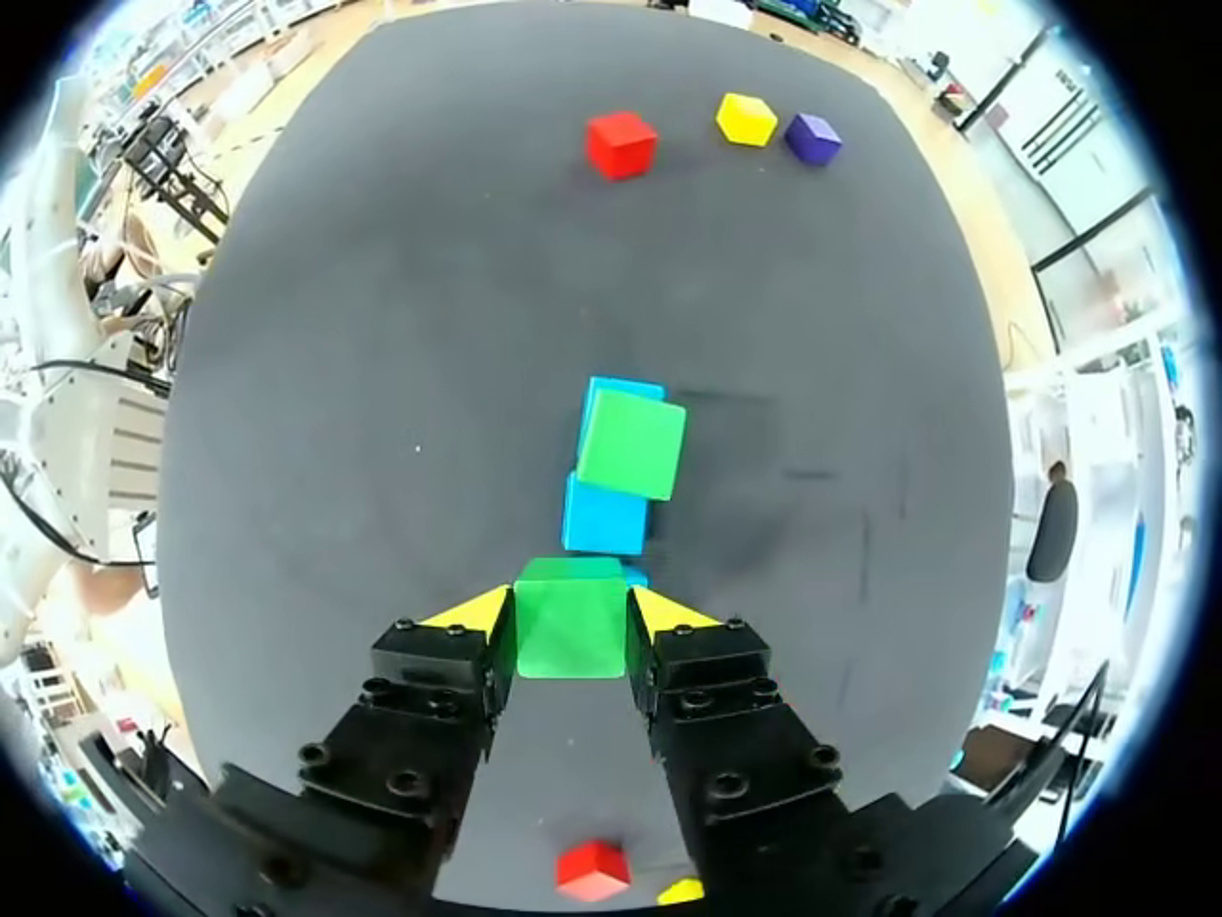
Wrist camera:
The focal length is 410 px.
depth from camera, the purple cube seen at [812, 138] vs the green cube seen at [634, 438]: farther
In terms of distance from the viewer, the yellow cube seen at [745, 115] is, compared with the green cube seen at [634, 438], farther.
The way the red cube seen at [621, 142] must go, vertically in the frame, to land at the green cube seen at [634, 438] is down.
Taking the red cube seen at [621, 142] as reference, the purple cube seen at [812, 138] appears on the right side in the photo.
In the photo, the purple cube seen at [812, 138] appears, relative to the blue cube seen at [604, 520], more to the right.
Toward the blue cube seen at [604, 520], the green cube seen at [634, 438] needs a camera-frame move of 8 millimetres to the left, 30 millimetres down and 25 millimetres forward.
